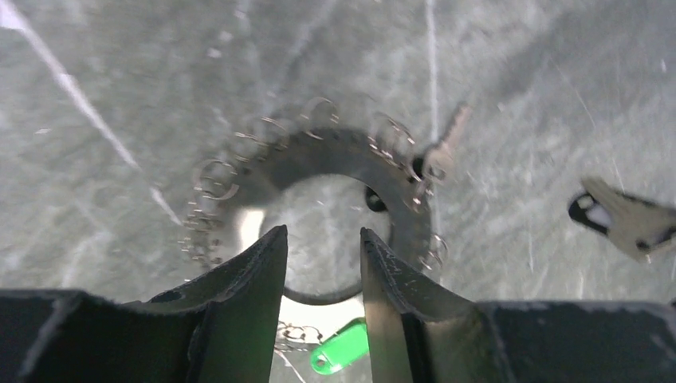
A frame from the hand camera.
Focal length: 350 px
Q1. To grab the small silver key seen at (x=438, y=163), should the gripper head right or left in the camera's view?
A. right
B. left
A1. A.

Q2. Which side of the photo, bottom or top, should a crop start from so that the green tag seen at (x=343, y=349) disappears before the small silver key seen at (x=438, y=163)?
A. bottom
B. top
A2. A.

